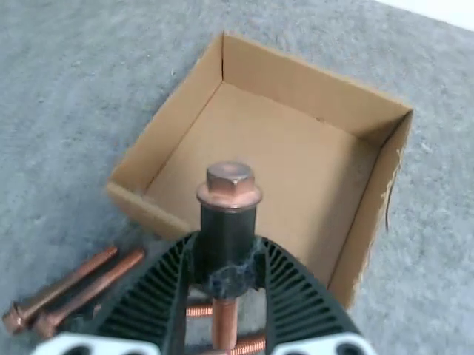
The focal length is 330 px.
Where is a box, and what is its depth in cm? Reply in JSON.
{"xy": [321, 140], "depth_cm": 27.9}
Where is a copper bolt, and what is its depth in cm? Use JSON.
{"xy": [47, 323], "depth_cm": 20.0}
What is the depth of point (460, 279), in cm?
23.6
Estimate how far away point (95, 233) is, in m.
0.239
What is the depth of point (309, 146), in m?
0.275
